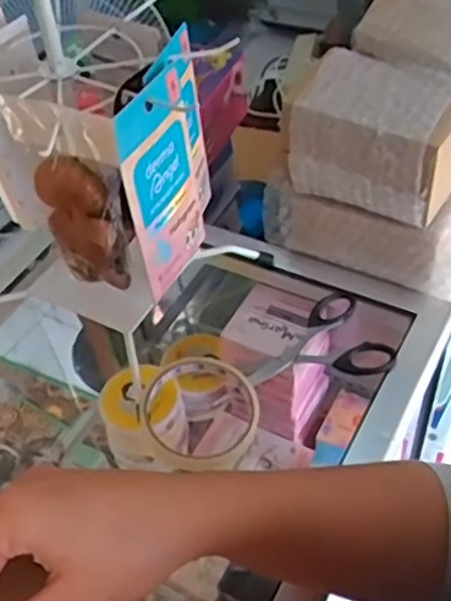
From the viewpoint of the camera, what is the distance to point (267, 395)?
0.672 m

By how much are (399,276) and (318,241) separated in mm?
76

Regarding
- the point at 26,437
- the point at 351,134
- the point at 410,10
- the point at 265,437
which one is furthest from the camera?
the point at 26,437

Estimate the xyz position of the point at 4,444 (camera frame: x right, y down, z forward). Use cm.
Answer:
(-53.3, 34.8, 167.8)

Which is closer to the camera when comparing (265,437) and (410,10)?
(410,10)

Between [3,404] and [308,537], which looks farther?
[3,404]

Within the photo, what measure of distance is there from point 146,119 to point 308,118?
158mm

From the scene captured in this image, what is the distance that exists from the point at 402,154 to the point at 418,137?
0.054 feet

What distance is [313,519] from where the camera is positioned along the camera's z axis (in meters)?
0.372

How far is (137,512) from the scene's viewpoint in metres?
0.333

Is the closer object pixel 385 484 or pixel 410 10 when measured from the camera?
pixel 385 484

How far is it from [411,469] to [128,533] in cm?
19.4

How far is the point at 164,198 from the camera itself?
466mm

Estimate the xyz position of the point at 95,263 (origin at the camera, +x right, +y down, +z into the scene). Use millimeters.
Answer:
(-85, -24, 460)

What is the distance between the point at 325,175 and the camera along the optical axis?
0.546 m

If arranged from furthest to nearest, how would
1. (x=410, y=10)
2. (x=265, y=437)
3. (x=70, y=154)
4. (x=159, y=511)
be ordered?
(x=265, y=437) > (x=410, y=10) > (x=70, y=154) > (x=159, y=511)

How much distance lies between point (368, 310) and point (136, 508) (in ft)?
1.074

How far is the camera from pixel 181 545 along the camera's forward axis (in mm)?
336

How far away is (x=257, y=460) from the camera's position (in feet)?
2.267

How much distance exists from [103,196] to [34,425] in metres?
1.416

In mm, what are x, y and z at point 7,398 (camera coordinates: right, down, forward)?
(-560, 252, 1797)

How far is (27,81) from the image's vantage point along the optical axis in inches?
18.35

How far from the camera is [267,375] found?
54.4 cm
